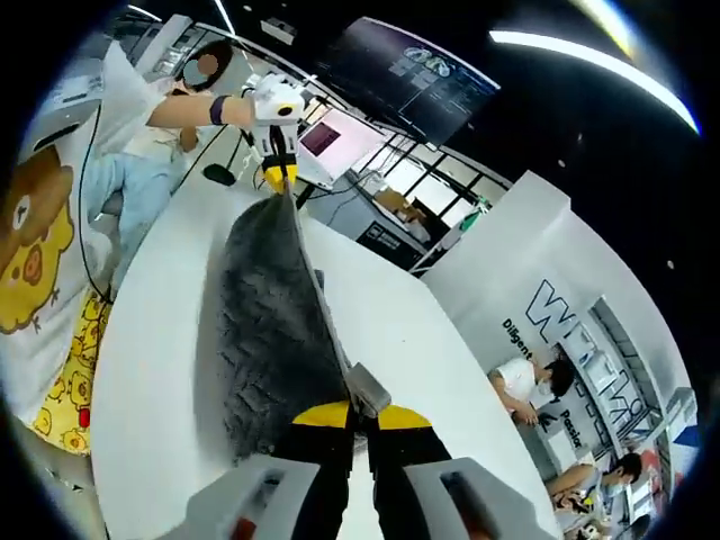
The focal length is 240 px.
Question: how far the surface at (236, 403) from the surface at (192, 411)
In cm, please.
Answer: It's about 5.1 cm.

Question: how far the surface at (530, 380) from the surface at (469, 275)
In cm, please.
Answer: It's about 176.9 cm.

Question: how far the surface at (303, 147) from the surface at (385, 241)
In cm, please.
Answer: It's about 192.5 cm.

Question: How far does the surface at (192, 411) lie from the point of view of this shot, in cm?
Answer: I'd estimate 17.0 cm.

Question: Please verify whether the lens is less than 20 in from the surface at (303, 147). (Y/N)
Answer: N

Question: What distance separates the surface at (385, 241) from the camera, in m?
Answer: I'd estimate 2.625 m.

